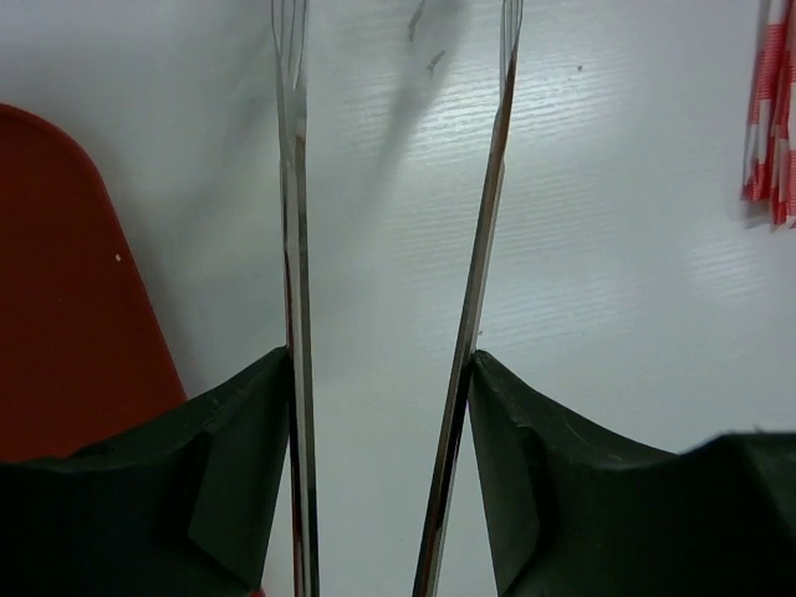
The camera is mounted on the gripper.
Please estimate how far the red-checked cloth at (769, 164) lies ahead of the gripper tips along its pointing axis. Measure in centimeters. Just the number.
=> 13.3
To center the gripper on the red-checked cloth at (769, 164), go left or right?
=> right
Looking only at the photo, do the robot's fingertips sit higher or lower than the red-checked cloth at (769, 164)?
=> lower
